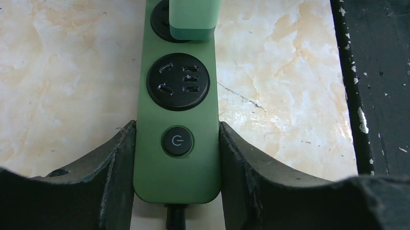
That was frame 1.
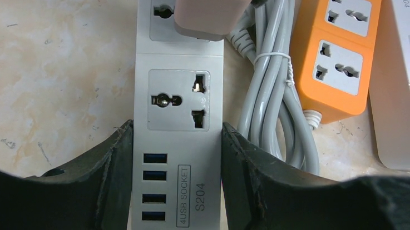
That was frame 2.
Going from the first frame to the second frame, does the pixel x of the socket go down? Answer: no
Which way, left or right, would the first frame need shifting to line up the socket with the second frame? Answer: right
